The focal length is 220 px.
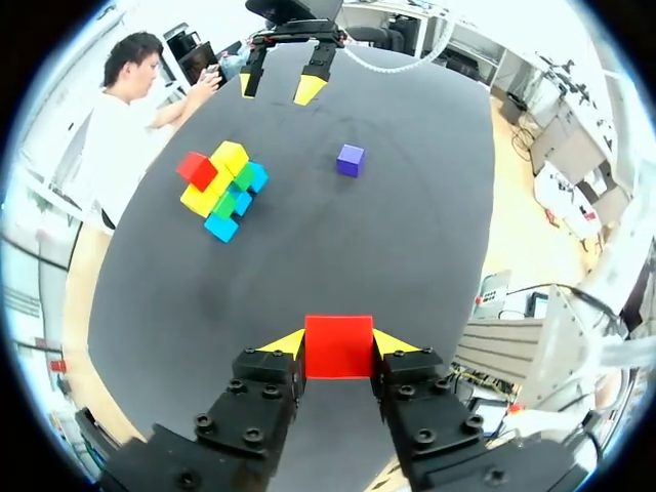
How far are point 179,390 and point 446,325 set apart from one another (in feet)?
1.280

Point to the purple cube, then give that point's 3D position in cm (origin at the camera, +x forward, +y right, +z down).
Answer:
(351, 158), at (26.5, 1.7, -12.1)

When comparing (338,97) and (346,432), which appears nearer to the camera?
(346,432)

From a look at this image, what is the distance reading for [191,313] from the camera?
24.4 cm

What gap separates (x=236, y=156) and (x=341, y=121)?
0.204 m

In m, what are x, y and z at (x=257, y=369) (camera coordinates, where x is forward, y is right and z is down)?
(0.067, -0.029, 0.044)

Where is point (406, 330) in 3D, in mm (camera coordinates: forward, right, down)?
(232, 80, 93)

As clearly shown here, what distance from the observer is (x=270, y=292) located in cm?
25.0

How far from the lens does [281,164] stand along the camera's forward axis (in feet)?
0.998

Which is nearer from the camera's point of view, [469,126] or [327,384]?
[327,384]

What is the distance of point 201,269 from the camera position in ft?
0.859

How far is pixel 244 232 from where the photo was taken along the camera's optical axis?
275mm

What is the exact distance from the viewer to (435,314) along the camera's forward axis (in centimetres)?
23.6

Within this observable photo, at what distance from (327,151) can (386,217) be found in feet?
0.462

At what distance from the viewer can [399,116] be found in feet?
1.078

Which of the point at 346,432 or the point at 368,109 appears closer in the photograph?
the point at 346,432

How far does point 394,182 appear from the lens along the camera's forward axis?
0.288 meters

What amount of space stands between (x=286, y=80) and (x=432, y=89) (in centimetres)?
34.1
